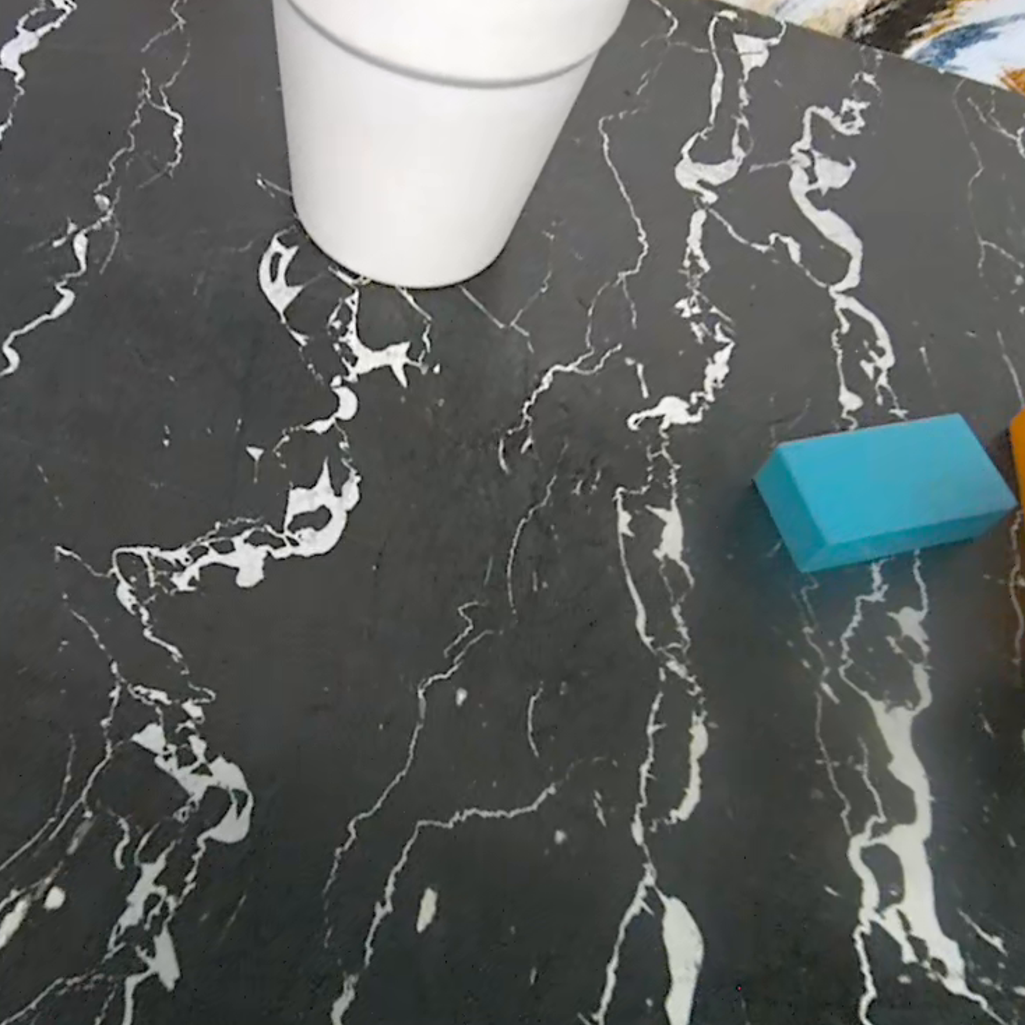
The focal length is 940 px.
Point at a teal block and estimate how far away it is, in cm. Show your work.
Pixel: (887, 489)
Edges: (871, 427), (898, 551)
Apparent span = √((898 − 871)² + (551 − 427)²) = 127 px
True span ≈ 3.3 cm
Depth = focal length × true span / apparent span = 940 × 3.3 / 127 = 24.4 cm
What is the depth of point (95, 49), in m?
0.297
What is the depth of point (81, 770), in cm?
19.6
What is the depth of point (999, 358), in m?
0.291
